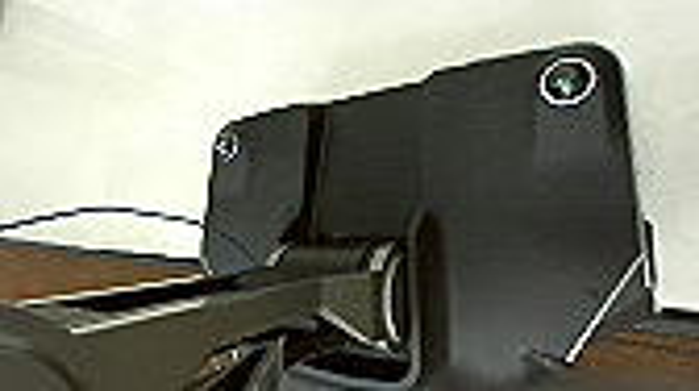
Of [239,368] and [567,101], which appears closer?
[239,368]

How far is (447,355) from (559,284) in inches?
5.77

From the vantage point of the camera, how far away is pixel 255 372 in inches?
5.67

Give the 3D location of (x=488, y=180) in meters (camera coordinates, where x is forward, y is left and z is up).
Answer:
(0.447, -0.167, 0.017)

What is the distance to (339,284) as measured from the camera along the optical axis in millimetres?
365

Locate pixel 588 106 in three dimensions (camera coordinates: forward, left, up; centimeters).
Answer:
(40.9, -26.2, 9.8)

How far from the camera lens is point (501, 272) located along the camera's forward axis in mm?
425

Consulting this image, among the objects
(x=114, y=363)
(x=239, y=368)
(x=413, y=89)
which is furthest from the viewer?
(x=413, y=89)

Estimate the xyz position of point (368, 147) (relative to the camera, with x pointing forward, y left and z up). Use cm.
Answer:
(58.7, -3.1, 7.5)

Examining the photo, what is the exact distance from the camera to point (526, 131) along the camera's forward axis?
1.433ft

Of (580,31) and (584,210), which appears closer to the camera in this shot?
(584,210)

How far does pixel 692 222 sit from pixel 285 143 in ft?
2.028

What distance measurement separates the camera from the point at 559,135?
420 mm

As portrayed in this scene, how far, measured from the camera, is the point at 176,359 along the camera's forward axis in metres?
0.211

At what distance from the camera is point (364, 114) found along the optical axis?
61.1cm

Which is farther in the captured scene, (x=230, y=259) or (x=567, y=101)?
(x=230, y=259)

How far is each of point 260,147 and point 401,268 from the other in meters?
0.353

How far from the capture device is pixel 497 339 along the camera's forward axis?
0.416m

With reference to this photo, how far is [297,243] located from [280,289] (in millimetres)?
211

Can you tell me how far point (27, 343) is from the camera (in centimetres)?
15.8

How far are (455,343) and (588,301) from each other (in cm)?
14.5

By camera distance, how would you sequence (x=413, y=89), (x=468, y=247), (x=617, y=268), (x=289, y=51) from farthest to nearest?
(x=289, y=51), (x=413, y=89), (x=468, y=247), (x=617, y=268)

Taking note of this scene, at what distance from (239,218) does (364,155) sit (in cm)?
24.6
